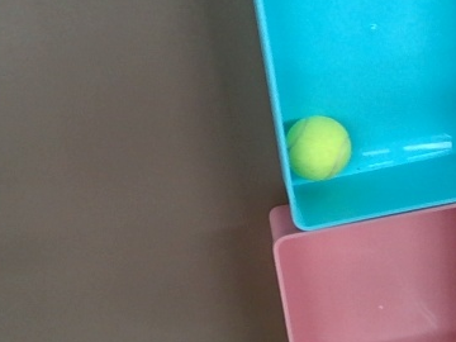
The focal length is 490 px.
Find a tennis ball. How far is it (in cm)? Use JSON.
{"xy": [318, 143], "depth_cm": 48.0}
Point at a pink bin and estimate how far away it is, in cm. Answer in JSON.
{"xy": [409, 308], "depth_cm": 58.6}
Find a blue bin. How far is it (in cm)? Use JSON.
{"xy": [412, 0], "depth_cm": 47.5}
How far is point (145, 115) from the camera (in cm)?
52.7
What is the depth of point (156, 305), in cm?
60.6
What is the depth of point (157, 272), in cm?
59.0
